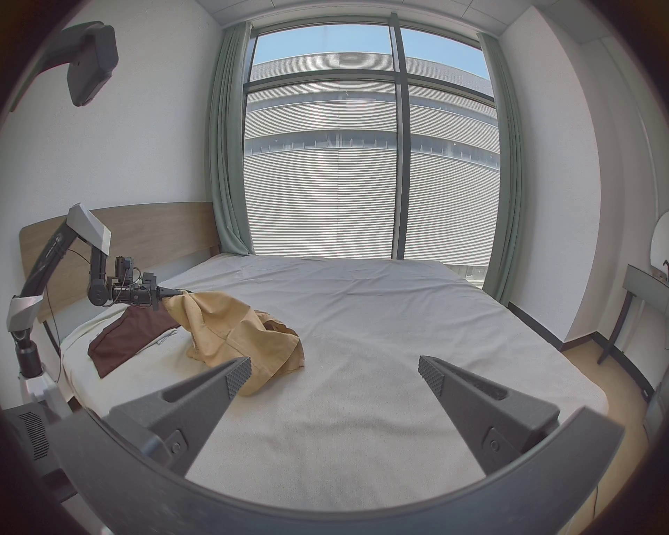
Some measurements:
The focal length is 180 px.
Prompt: what's the gap in depth from the point at x=344, y=270 to the point at x=462, y=225
[centimetres] Return JSON.
Response: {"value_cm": 18.5}

Prompt: Between the point at x=344, y=270 and the point at x=460, y=225, what's the distance? [centimetres] Return JSON.
Response: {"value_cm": 111.4}

Prompt: Looking at this photo, would you say the point at x=418, y=123 is nearer to the camera than the point at x=209, y=319? Return JSON.
Response: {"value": false}

Prompt: Could you tell me how far apart the point at x=484, y=207 and the point at x=462, y=225 really are? [centimetres] Return JSON.
Response: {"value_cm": 28.6}

Prompt: between the point at x=460, y=225 and the point at x=254, y=328 which is further from camera
Return JSON.
Response: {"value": "point at x=460, y=225"}

Prompt: Find the distance between the point at x=484, y=207 and the camera. [centimetres] Return JSON.
Response: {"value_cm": 126.5}

Prompt: need distance the point at x=418, y=123 to the point at x=254, y=328
[centimetres] Return JSON.
Response: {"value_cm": 178.1}

